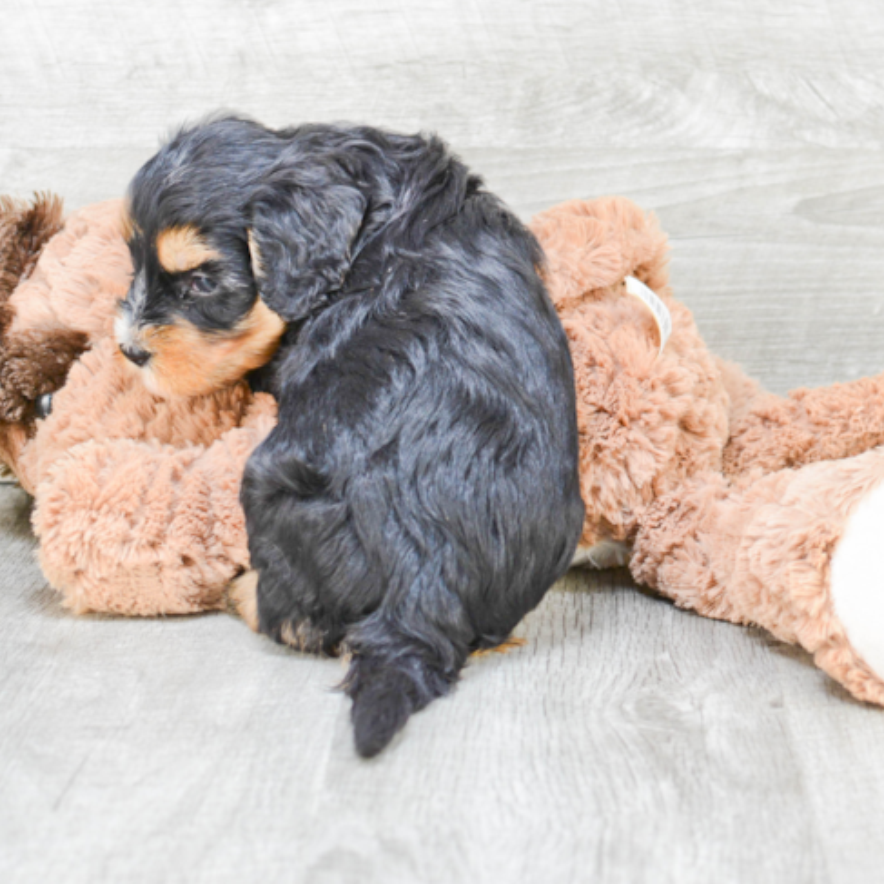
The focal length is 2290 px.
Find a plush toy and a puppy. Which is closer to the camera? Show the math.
Plush toy: at (668, 460), depth ≈ 102.8 cm
Puppy: at (367, 391), depth ≈ 92.8 cm
Depths: 92.8 < 102.8
Closer: puppy
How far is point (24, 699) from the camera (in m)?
0.935
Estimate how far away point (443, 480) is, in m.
0.914
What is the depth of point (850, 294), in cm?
121.5
